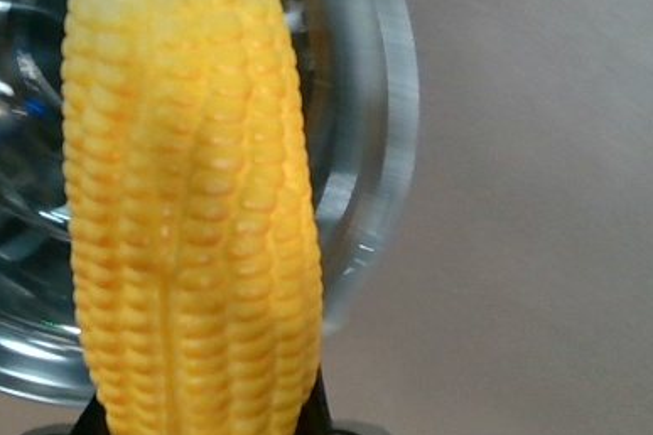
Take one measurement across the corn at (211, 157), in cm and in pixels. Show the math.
Actual span: about 4.2 cm
Opposite edges: (65, 170), (305, 150)
Span in the image = sqrt((305 - 65)^2 + (170 - 150)^2) = 241 px
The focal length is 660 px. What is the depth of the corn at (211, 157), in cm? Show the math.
Distance from the camera = focal length * actual span / span in the image = 660 * 4.2 / 241 = 11.5 cm
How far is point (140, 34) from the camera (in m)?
0.102
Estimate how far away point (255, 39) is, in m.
0.106
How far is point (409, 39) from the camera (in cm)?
31.6
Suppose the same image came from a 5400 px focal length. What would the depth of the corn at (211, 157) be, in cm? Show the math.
Distance from the camera = focal length * actual span / span in the image = 5400 * 4.2 / 241 = 94.1 cm
